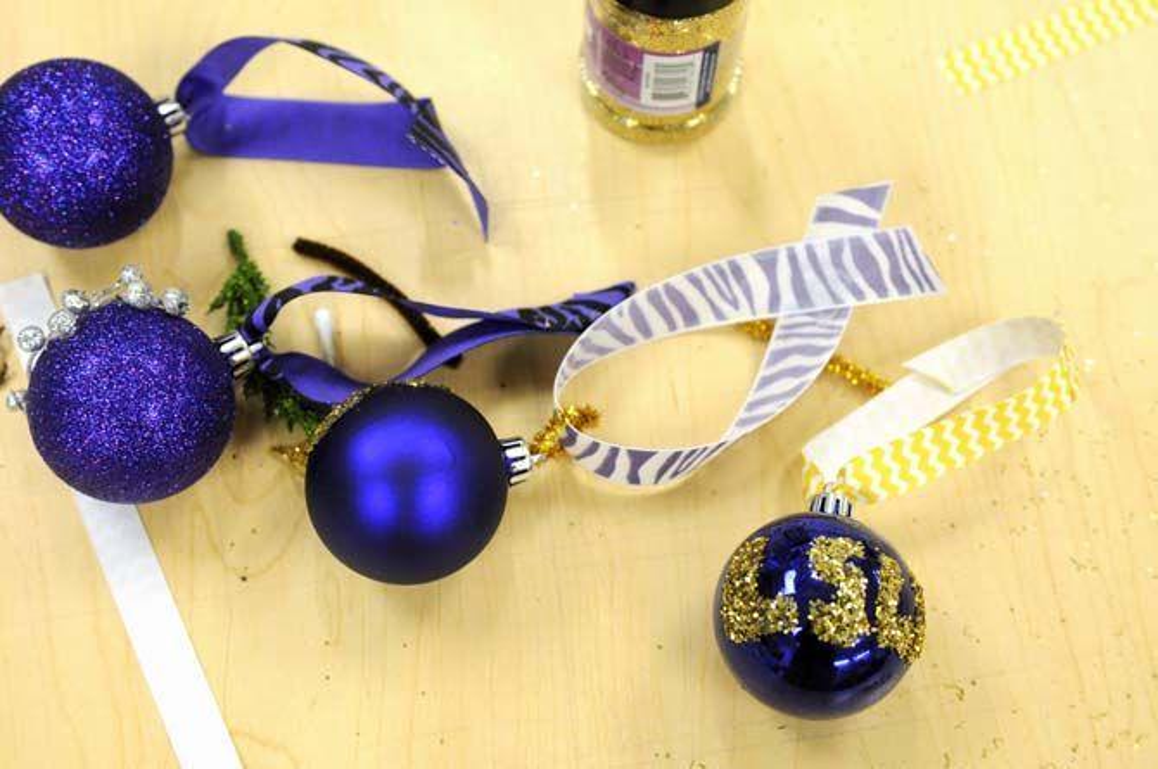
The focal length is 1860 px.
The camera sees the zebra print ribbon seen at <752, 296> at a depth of 58.0 centimeters.
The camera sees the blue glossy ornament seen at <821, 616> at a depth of 49.6 centimeters.
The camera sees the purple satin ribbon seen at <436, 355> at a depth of 56.5 centimeters.
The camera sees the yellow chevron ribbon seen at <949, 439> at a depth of 56.6 centimeters.
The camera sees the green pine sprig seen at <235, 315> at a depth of 57.1 centimeters.
